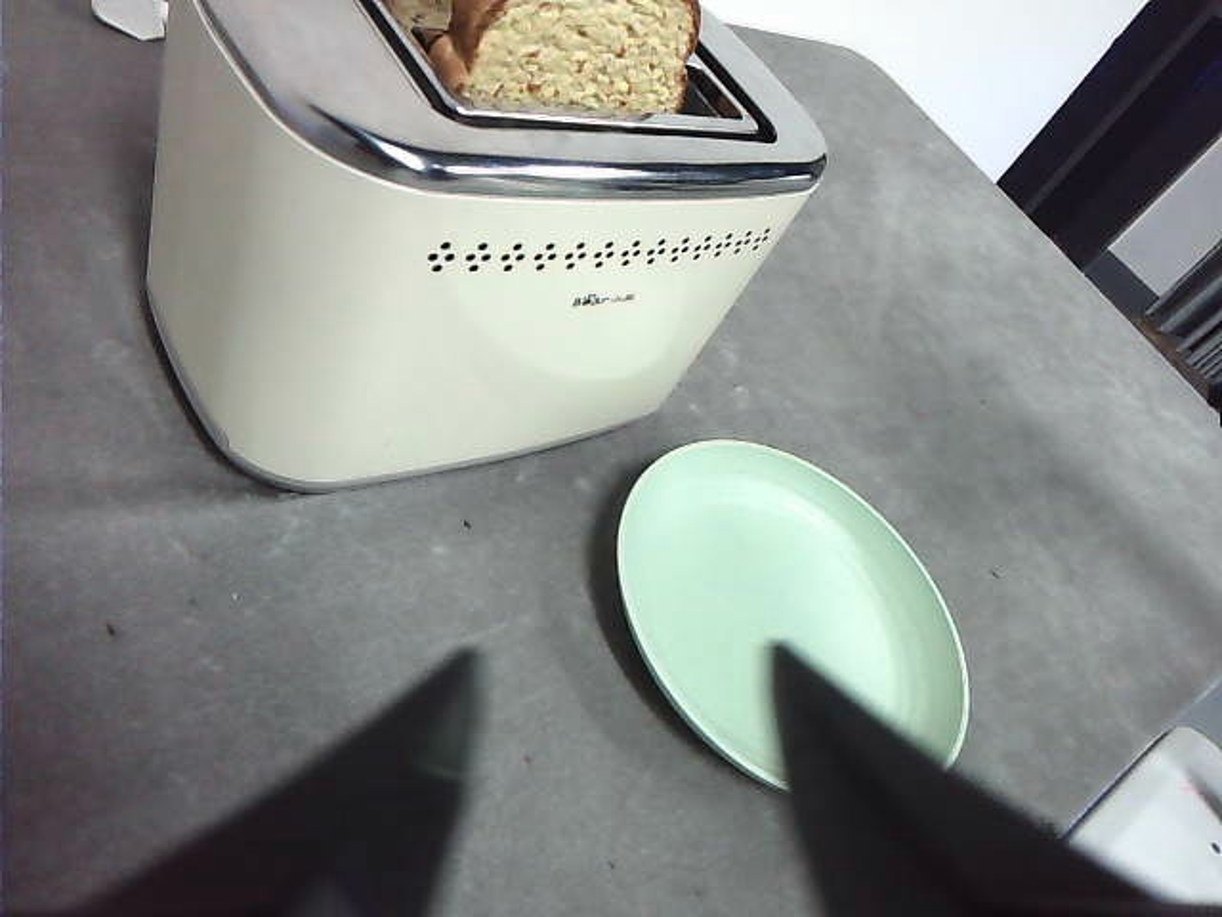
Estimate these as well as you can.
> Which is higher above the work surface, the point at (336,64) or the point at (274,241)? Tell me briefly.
The one that's higher is the point at (336,64).
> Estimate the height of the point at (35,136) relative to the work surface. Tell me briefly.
Measured up from the work surface, the point at (35,136) is at 0 millimeters.
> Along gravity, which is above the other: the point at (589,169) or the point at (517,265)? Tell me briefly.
The one that's higher is the point at (589,169).
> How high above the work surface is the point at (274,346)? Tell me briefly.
Relative to the work surface, the height of the point at (274,346) is 90 millimeters.
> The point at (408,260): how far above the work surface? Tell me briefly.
Relative to the work surface, the height of the point at (408,260) is 147 millimeters.
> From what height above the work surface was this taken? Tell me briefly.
The camera is 324 millimeters above the work surface.
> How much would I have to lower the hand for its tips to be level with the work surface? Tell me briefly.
To bring its tips level with the work surface, the hand must descend 223 millimeters.
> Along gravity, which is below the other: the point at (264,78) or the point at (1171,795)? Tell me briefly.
Of the point at (264,78) and the point at (1171,795), the point at (1171,795) is lower.
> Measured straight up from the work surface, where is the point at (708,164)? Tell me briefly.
Measured up from the work surface, the point at (708,164) is at 184 millimeters.
